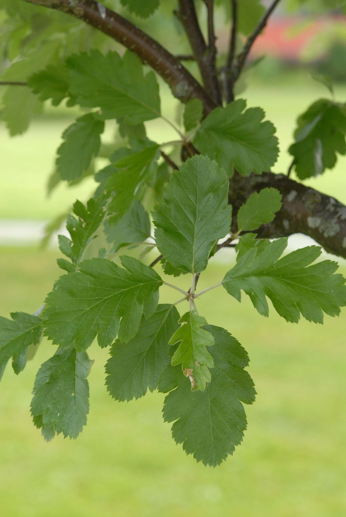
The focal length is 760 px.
- Report the depth value at the green leaf at pixel (212, 405).
Options: 49.2cm | 102.5cm | 23.6cm
- 49.2cm
- Report the depth value at the spot at (99, 99).
Options: 150.2cm | 88.3cm | 51.9cm | 255.4cm
- 51.9cm
- Report the depth value at the spot at (246, 135).
Options: 18.3cm | 30.7cm | 86.7cm | 51.6cm
- 51.6cm
- Report the depth value at the spot at (255, 203).
Options: 33.4cm | 115.3cm | 76.3cm | 50.5cm
- 50.5cm
- Report the depth value at the spot at (56, 376).
Options: 74.0cm | 49.4cm
- 49.4cm
